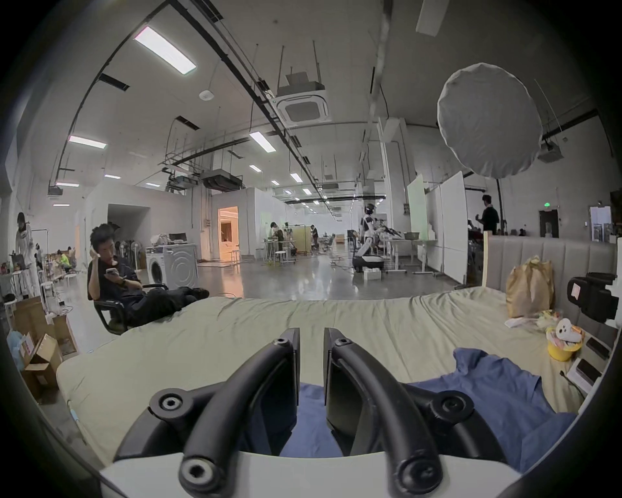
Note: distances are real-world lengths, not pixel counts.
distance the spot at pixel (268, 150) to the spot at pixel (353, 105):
2.91 m
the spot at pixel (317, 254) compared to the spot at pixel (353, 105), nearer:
the spot at pixel (353, 105)
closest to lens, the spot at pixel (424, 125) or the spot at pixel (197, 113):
the spot at pixel (197, 113)
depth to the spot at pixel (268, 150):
4.66 m
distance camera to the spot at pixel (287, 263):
5.95 m
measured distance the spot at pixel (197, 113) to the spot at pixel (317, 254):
6.54 m
